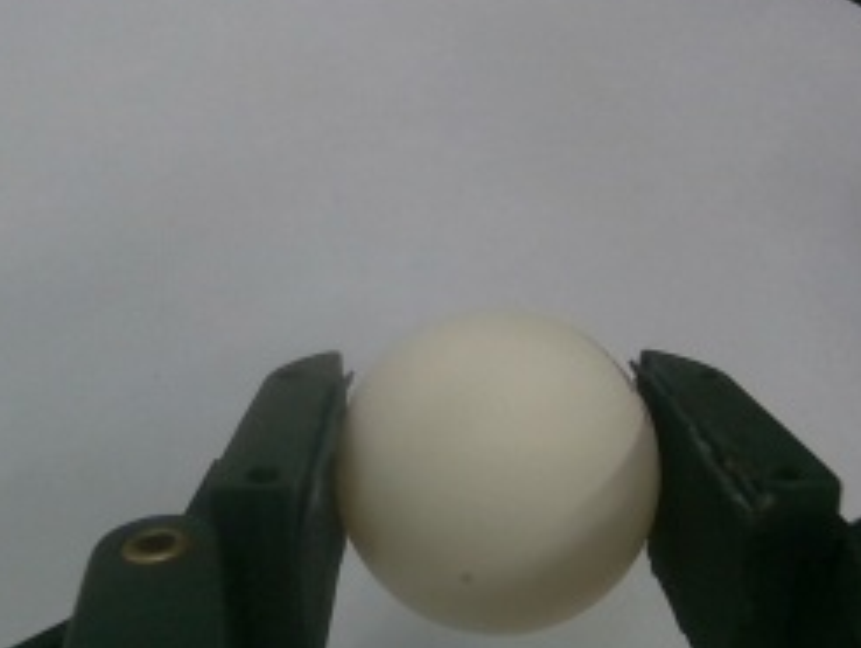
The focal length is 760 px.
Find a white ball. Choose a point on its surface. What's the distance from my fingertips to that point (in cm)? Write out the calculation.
Where the fingertips would meet: at (481, 418), depth: about 11.4 cm
White ball: at (495, 464), depth: about 6.8 cm
Forward = object depth - fingertip depth = 6.8 - 11.4 = -4.6 cm
Right of the fingertips: about -0.3 cm
Down from the fingertips: about 0.1 cm
Distance = sqrt(forward^2 + right^2 + down^2) = sqrt((-4.6)^2 + (-0.3)^2 + 0.1^2) = 4.6 cm
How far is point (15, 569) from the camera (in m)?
0.145
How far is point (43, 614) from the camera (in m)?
0.142
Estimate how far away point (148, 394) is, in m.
0.174
